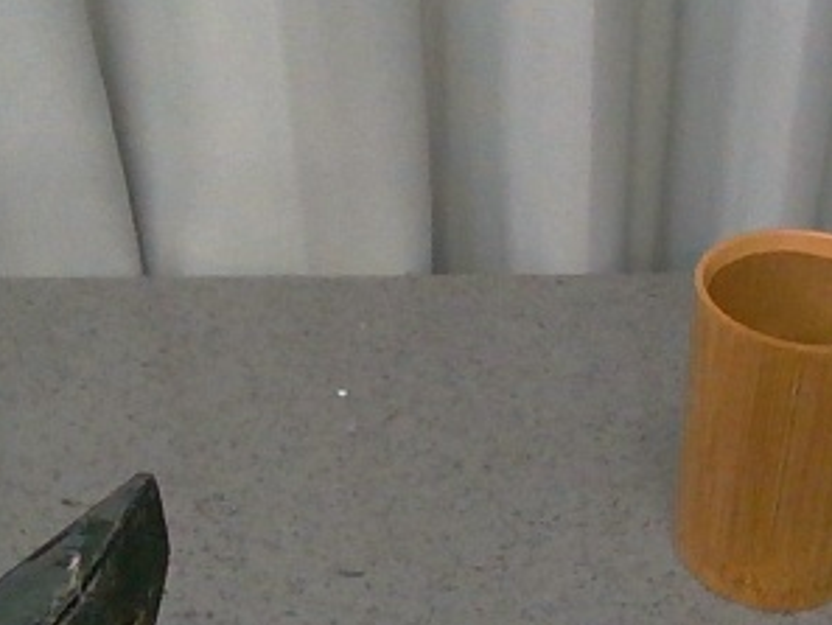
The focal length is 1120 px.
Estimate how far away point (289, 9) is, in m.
0.559
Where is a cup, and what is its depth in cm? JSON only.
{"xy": [794, 410], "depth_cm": 38.5}
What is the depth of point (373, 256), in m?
0.648
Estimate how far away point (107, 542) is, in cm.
8.6
